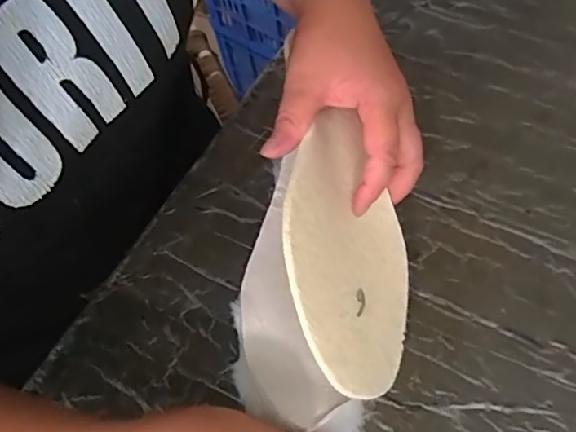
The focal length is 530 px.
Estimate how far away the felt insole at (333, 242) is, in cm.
33.2
